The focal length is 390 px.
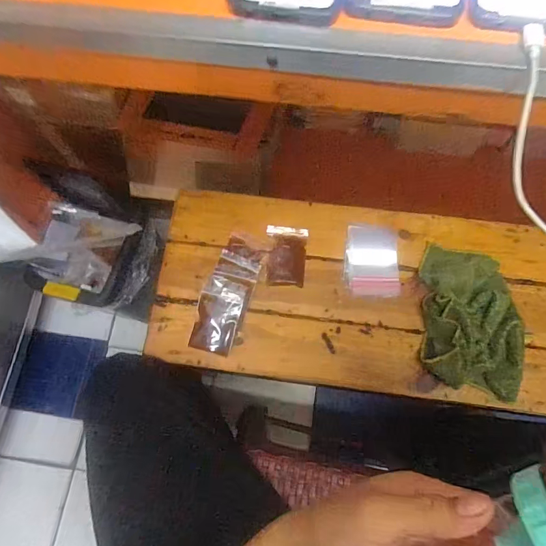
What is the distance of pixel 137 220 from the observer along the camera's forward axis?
819 millimetres

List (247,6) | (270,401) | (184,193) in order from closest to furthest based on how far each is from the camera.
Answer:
1. (247,6)
2. (184,193)
3. (270,401)

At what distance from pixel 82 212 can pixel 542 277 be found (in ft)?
2.838

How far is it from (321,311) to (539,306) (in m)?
0.326

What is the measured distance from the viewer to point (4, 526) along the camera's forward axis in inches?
34.35

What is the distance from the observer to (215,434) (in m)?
0.943

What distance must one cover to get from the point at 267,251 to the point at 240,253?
0.043m

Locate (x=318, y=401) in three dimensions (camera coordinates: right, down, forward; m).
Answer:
(0.114, 0.321, 0.984)

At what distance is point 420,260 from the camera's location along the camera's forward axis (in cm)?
61.0

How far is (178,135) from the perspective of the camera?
0.688 m

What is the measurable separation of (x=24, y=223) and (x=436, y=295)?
0.770 m

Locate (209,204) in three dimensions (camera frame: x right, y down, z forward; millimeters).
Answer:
(-107, -115, 661)

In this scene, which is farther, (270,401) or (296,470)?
(270,401)

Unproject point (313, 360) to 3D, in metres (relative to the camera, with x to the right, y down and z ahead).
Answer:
(0.060, 0.129, 0.580)

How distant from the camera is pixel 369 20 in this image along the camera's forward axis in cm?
27.5

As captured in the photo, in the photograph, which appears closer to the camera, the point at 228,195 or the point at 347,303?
the point at 347,303

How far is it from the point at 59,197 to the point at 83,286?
7.76 inches

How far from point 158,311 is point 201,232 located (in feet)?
0.483

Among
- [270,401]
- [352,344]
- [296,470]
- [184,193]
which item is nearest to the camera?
[296,470]

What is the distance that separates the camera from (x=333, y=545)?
0.231 m

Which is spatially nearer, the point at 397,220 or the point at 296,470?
the point at 296,470

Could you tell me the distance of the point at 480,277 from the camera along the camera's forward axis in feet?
1.858

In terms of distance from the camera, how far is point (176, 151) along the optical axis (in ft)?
2.323
